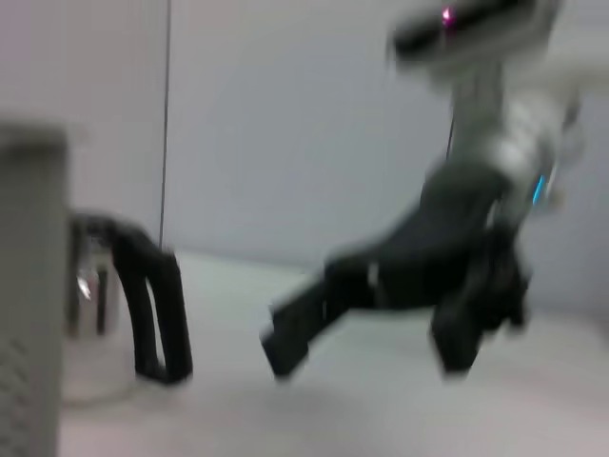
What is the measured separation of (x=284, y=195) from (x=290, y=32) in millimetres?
215

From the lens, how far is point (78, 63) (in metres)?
0.620

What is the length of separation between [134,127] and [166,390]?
0.396 metres

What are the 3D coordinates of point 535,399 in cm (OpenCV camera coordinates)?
(21.8, 15.4, 53.9)

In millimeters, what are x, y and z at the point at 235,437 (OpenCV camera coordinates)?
(-45, 146, 415)

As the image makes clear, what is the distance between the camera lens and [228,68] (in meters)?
0.789

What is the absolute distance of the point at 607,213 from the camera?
2.348 ft

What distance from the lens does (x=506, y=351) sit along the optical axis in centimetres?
64.8

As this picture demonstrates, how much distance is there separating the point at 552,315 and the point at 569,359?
116 millimetres

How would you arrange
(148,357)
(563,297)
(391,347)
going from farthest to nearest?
(563,297), (391,347), (148,357)

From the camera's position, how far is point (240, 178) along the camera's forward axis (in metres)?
0.817

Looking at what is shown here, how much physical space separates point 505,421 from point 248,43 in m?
0.556

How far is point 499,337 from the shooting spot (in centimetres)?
69.2

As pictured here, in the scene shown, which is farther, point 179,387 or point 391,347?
point 391,347

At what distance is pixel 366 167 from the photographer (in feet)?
2.544

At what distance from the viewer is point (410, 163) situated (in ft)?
2.501

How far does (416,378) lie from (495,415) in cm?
8.0

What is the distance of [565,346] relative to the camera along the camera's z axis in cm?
69.5

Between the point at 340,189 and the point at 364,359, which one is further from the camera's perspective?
the point at 340,189

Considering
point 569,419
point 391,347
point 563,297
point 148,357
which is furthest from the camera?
point 563,297

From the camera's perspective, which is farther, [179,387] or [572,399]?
[572,399]

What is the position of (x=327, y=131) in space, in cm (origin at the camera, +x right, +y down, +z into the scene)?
(3.9, -13.5, 77.7)

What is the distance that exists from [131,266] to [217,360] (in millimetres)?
170
